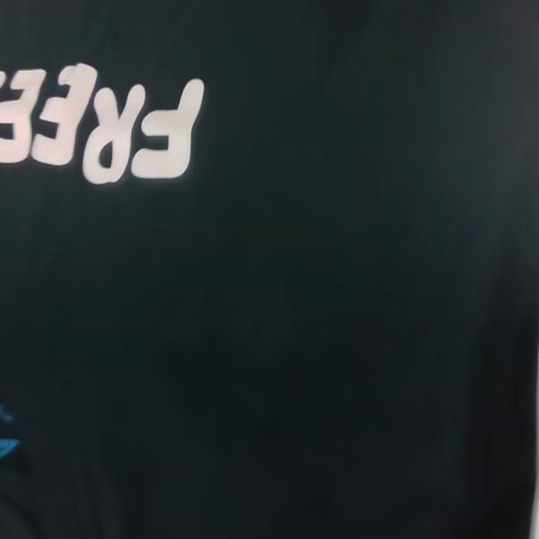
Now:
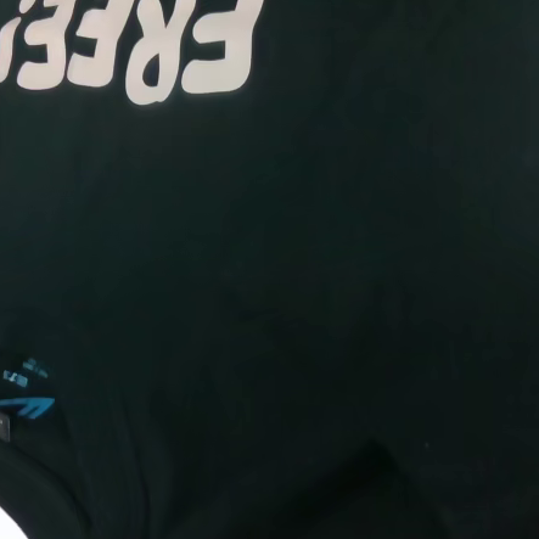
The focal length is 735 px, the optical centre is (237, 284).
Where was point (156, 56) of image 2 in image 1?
[110, 143]
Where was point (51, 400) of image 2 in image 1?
[15, 442]
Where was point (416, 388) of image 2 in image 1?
[318, 433]
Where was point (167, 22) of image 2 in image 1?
[120, 114]
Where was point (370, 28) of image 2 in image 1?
[285, 135]
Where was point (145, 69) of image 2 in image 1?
[100, 153]
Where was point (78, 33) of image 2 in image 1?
[42, 116]
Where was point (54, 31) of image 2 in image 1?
[20, 112]
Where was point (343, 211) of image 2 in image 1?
[263, 285]
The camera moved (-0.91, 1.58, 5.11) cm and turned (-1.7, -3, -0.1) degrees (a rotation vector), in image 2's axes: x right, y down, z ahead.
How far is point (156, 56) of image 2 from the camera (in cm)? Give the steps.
Same point in image 1: (110, 143)
Lens distortion: small
Corrected for the turn = (110, 143) rotated by (1.7, 3, 0.1) degrees = (149, 121)
Shift in y = 121 - 56 = 65 px
Pixels from centre = 121 - 284 = -163 px
Depth = (focal length * move down - pixels from centre * move ahead) / shift = (735 * 1.58 - (-163) * 5.11) / 65 = (1161.3 - (-832.93)) / 65 = 1994.23 / 65 = 30.7 cm
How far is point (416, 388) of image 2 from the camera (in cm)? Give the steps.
Same point in image 1: (318, 433)
Lens distortion: small
Corrected for the turn = (318, 433) rotated by (1.7, 3, 0.1) degrees = (356, 412)
Shift in x = 356 - 416 = -60 px
Pixels from centre = 356 - 237 = 119 px
Depth = (focal length * move right - pixels from centre * move ahead) / shift = (735 * (-0.91) - 119 * 5.11) / (-60) = (-668.85 - 608.09) / (-60) = -1276.94 / (-60) = 21.3 cm
